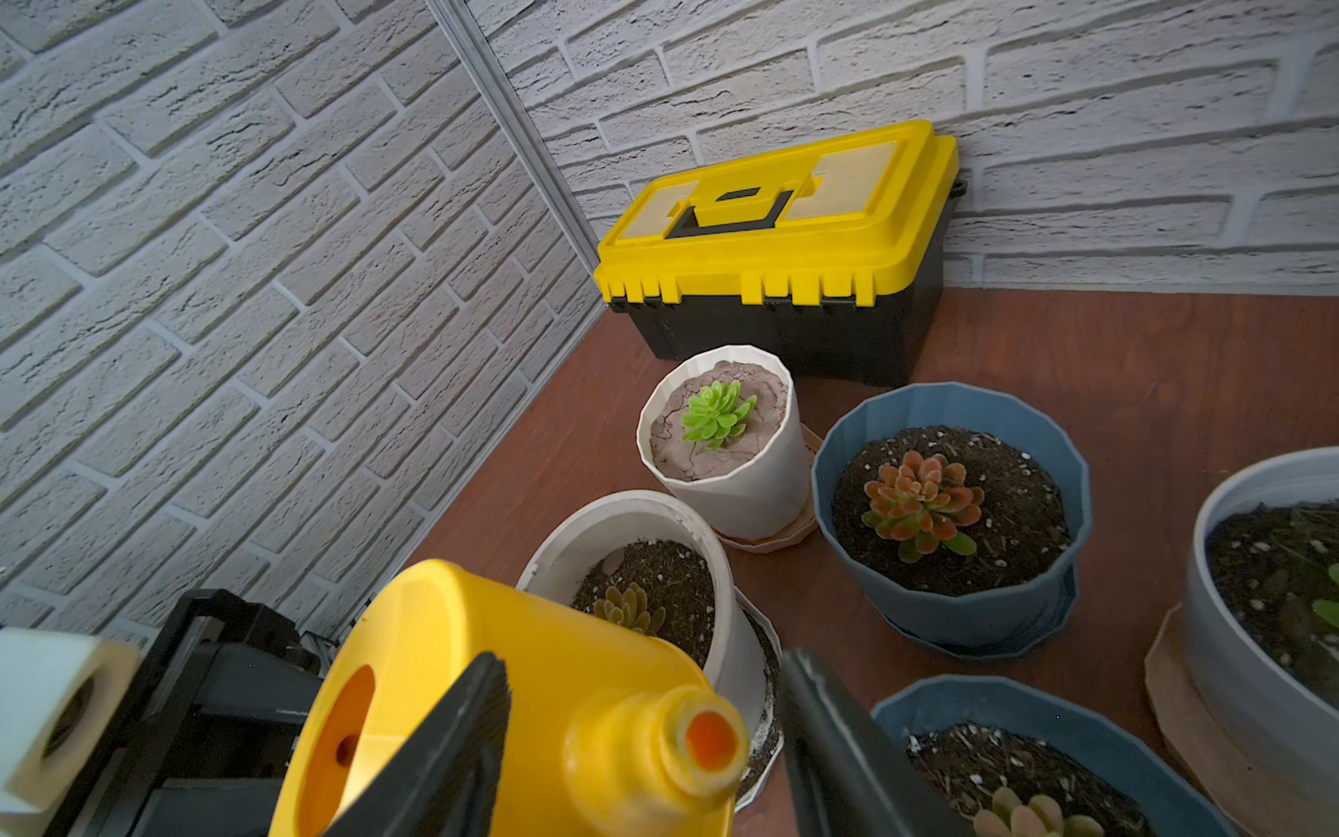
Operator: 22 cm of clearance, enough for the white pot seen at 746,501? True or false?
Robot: True
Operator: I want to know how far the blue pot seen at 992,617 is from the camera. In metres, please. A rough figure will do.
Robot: Its depth is about 0.25 m.
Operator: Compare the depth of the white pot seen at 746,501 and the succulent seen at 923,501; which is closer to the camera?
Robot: The succulent, it seems.
